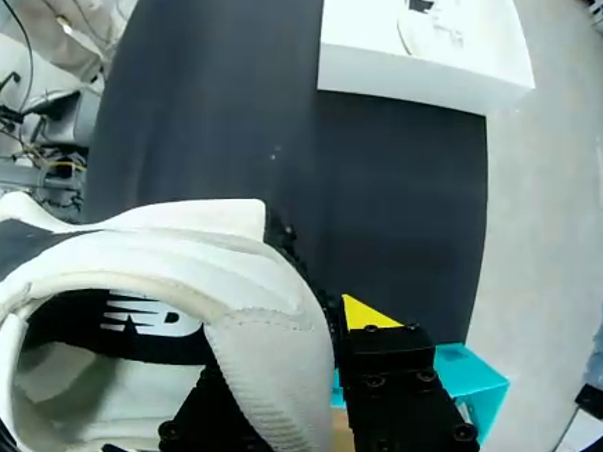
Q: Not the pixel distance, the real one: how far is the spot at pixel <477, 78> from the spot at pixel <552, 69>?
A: 0.165 metres
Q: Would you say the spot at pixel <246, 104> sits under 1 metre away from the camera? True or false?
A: True
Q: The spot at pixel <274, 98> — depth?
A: 0.417 metres
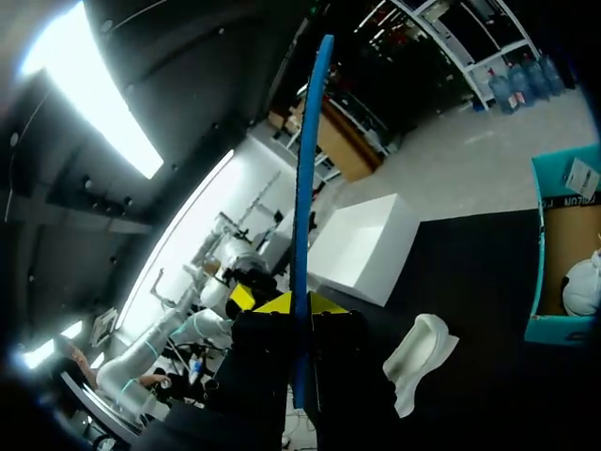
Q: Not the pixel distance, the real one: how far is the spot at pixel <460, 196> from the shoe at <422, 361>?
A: 1.651 metres
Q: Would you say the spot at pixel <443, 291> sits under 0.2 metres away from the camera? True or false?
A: False
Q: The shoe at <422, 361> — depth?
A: 0.237 metres
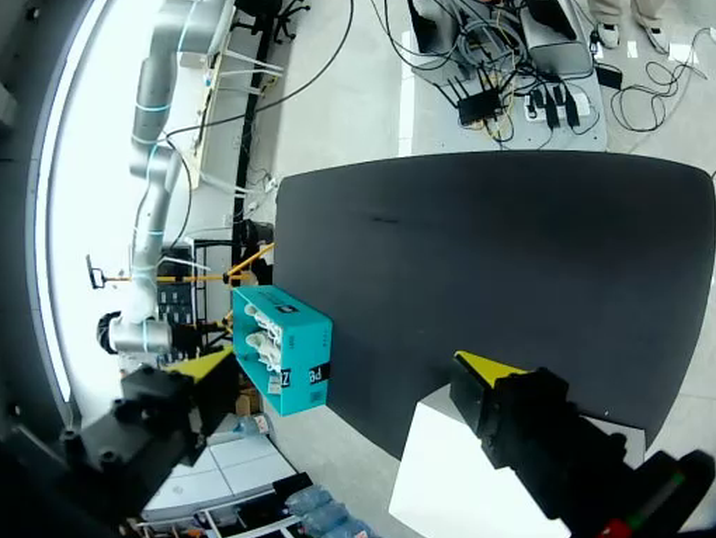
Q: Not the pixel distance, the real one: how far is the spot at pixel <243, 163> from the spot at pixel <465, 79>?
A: 3.065 metres
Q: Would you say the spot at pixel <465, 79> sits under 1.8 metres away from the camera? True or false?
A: True
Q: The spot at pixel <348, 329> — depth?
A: 0.755 metres
